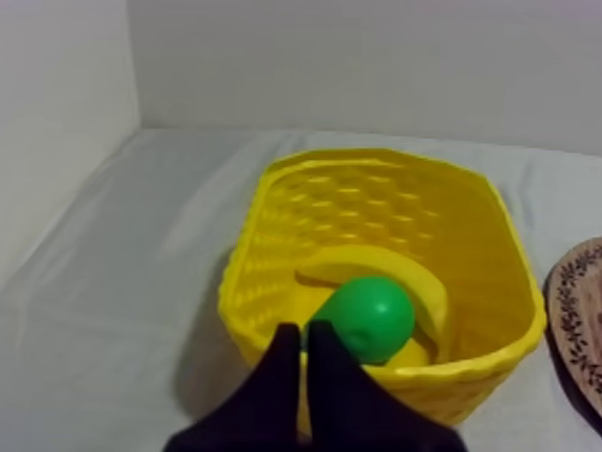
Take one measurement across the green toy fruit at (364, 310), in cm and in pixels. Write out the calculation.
Real span ~ 6.1 cm
Edges: (338, 288), (403, 344)
Span in the image = sqrt((403 - 338)**2 + (344 - 288)**2) = 86 px
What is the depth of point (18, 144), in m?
0.441
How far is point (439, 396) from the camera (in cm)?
21.6
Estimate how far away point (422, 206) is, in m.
0.394
